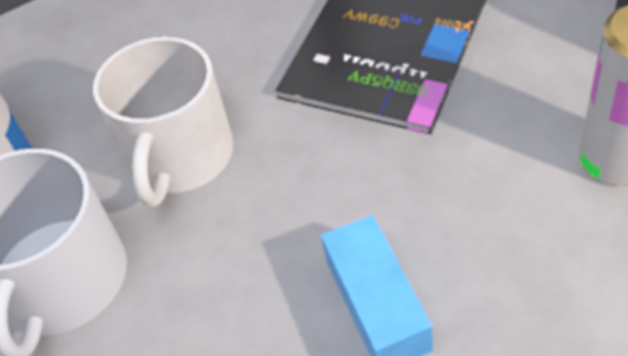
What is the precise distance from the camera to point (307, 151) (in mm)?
659

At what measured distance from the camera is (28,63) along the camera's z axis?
0.75 meters

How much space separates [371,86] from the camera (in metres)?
0.68

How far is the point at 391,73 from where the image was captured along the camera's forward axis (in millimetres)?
686

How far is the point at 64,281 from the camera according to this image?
0.55m

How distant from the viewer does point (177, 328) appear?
58.0cm

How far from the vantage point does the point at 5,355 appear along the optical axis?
530 millimetres

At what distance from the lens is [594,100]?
1.841 ft
